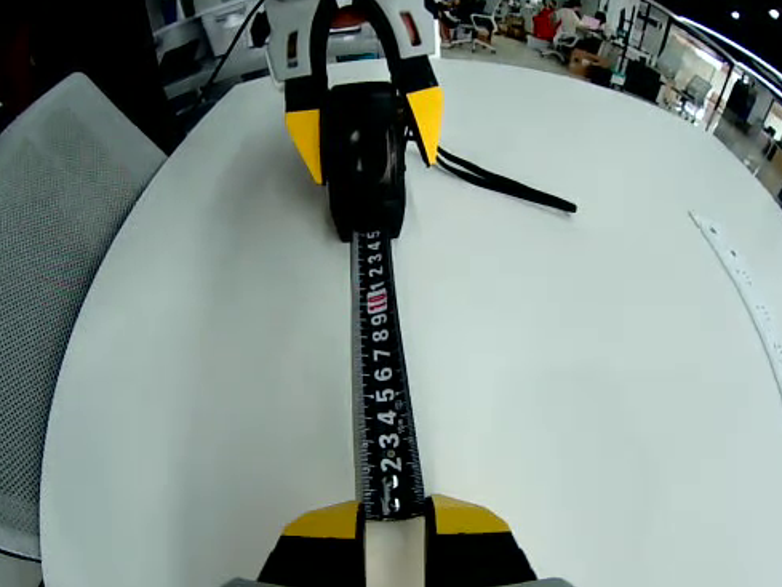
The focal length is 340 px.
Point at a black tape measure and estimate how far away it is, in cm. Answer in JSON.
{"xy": [391, 491], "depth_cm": 11.5}
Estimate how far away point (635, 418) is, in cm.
14.6
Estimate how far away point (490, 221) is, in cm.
21.3
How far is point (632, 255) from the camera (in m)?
0.203
